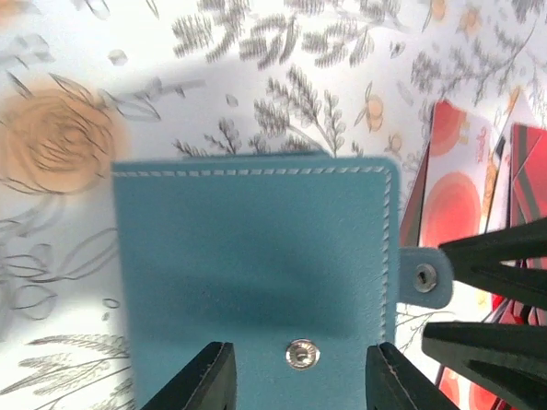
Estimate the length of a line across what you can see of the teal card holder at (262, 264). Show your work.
Physical size ~ 10.1 cm
Edge pixels: (127, 306), (450, 292)
Apparent size = sqrt((450 - 127)**2 + (306 - 292)**2) = 323 px
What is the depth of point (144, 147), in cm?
11.6
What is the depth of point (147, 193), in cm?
10.7
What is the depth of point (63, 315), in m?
0.108
